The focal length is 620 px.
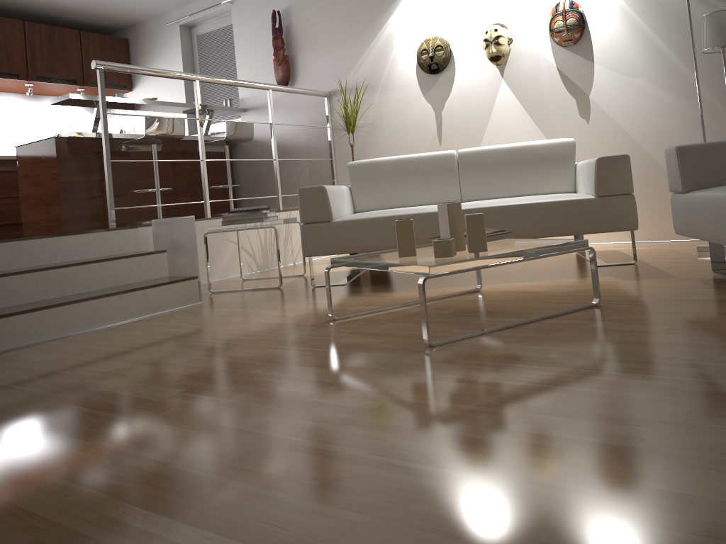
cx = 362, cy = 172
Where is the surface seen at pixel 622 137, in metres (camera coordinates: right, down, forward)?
(1.78, -0.25, 4.27)

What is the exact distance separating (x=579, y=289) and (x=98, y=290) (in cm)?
232

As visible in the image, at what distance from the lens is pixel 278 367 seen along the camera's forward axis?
1863 millimetres

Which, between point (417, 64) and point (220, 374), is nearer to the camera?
point (220, 374)

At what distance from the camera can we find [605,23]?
14.1 ft

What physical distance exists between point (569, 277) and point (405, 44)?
2.80 metres

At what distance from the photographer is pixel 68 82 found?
6.81 metres

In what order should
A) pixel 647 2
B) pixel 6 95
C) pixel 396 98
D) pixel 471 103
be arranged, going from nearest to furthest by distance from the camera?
1. pixel 647 2
2. pixel 471 103
3. pixel 396 98
4. pixel 6 95

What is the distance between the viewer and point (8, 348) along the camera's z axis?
101 inches

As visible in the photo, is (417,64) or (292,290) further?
(417,64)

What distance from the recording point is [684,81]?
403 cm

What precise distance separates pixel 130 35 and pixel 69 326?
5458mm

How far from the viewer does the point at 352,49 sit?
18.3 feet

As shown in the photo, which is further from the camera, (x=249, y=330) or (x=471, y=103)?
(x=471, y=103)

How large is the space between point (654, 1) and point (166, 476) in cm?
413

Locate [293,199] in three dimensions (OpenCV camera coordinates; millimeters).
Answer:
(-670, 258, 6016)

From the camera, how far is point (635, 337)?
1814 mm

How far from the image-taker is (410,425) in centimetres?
130

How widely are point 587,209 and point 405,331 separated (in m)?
1.46

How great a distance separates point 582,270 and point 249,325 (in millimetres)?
1741

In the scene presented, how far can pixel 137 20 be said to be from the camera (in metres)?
7.22

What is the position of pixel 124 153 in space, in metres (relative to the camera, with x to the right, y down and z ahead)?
(-2.07, -0.17, 5.38)

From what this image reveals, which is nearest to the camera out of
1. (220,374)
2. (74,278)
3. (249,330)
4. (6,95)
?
(220,374)
